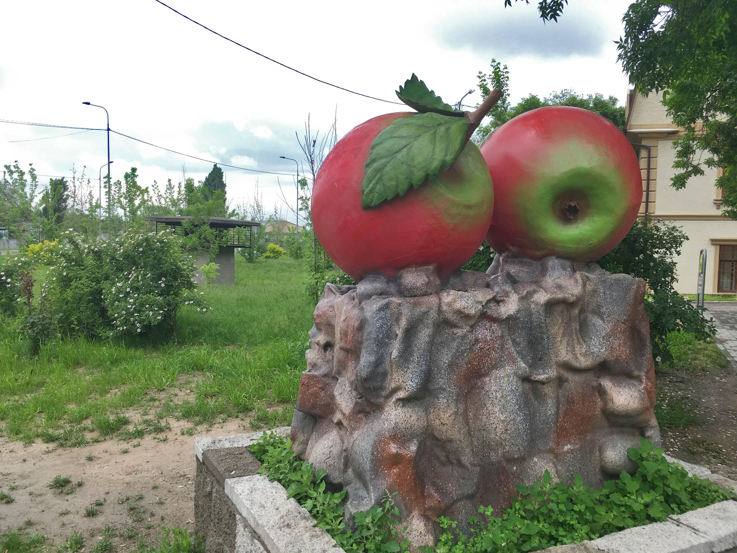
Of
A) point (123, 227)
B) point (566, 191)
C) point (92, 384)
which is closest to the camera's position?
point (566, 191)

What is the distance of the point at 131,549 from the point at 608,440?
3013 millimetres

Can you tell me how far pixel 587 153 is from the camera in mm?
2861

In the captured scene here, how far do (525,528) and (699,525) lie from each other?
0.84 m

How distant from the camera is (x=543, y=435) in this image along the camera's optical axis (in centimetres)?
276

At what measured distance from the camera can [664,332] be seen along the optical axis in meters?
5.87

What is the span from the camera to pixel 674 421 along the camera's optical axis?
543cm

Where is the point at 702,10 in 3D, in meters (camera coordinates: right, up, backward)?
(2.80, 2.23, -4.41)

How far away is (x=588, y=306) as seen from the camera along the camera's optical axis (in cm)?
297

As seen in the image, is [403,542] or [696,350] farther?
[696,350]

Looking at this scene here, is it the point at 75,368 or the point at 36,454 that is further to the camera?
the point at 75,368

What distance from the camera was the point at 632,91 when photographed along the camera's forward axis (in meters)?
18.5

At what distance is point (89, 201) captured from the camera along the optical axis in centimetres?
2242

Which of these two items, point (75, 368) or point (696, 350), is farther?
point (696, 350)

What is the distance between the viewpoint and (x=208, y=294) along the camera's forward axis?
13273mm

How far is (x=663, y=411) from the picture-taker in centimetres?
555

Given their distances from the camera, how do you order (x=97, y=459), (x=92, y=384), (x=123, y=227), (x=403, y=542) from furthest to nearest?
(x=123, y=227) → (x=92, y=384) → (x=97, y=459) → (x=403, y=542)

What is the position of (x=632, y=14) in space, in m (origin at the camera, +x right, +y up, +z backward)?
(2.50, 2.48, -4.98)

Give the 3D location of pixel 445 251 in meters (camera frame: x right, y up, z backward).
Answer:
(0.40, 0.13, -2.73)

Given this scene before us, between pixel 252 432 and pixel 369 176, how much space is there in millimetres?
3118

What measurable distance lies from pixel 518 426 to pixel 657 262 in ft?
15.3

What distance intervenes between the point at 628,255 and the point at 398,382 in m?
4.87

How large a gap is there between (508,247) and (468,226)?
1.89ft
